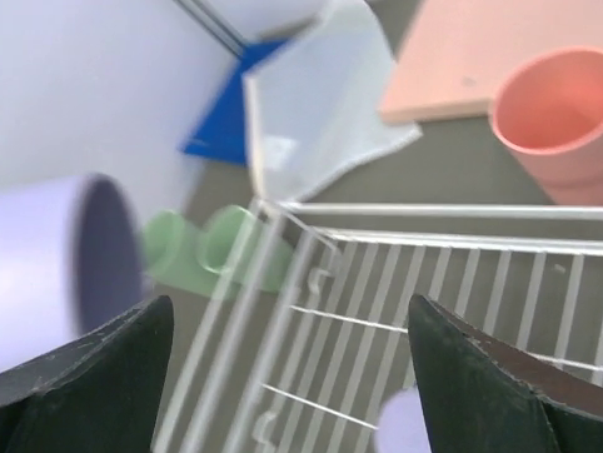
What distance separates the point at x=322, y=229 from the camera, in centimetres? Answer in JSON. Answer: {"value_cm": 52}
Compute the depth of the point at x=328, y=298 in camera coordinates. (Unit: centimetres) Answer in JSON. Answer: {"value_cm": 54}
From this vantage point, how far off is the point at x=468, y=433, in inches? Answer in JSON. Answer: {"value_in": 4}
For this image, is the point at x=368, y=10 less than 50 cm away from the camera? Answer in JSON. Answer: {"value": false}
